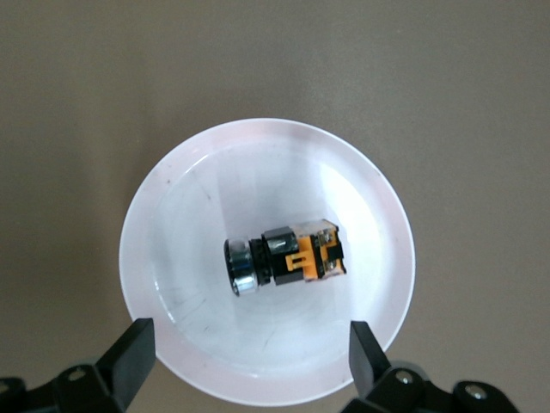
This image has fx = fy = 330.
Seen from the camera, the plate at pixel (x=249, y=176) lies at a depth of nine inches.
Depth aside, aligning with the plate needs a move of zero inches left and three inches up.
